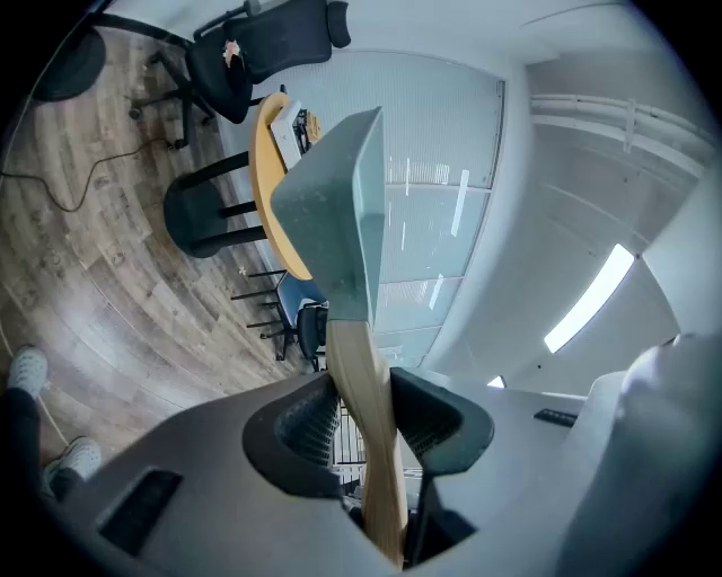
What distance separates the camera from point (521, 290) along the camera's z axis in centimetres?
171.9

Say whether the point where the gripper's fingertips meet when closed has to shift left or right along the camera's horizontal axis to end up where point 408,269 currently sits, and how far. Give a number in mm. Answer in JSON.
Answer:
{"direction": "right", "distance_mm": 500}

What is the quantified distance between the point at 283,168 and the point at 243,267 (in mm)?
1041

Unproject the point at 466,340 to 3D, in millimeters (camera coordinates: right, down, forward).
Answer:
(1926, 995, 2805)

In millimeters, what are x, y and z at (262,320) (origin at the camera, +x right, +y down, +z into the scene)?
(-963, 319, 1485)

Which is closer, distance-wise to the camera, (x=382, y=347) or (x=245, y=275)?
(x=245, y=275)

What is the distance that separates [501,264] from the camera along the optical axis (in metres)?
1.859

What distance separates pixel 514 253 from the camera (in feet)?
5.555

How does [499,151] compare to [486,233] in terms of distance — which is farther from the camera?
[486,233]

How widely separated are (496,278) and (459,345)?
5.227 ft

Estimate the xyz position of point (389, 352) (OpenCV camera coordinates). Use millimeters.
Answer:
(526, 1258, 3162)

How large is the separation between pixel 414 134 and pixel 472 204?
826 mm

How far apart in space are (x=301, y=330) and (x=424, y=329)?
2.001 m

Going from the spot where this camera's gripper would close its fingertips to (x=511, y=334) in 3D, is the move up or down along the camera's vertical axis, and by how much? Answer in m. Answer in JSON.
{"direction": "down", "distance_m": 0.611}

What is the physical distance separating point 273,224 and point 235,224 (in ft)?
3.406

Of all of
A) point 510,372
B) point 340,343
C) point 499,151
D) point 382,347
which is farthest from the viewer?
point 382,347

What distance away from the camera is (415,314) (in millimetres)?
2389

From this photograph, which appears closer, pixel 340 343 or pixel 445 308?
pixel 340 343

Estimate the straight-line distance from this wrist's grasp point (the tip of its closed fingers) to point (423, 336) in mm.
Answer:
3056

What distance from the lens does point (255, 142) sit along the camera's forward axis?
342 millimetres

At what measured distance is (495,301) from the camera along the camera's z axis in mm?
2126

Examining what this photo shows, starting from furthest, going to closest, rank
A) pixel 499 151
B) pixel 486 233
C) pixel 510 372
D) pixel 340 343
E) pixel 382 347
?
pixel 382 347 → pixel 510 372 → pixel 486 233 → pixel 499 151 → pixel 340 343

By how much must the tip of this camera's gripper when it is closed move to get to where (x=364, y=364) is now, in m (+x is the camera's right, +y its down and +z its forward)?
(-0.007, -0.018, -0.036)

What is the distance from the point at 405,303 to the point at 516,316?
1.568 metres

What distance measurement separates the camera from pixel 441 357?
3.591m

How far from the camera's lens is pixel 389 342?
288.8 centimetres

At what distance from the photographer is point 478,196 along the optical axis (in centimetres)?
130.0
